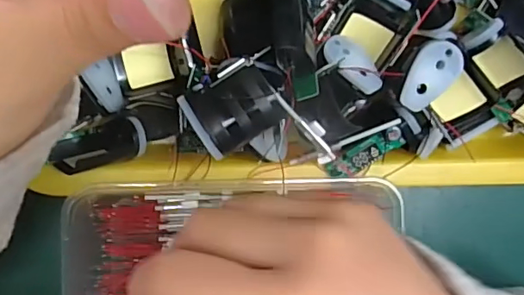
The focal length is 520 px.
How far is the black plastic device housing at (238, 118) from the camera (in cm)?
25.7
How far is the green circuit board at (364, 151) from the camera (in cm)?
27.2
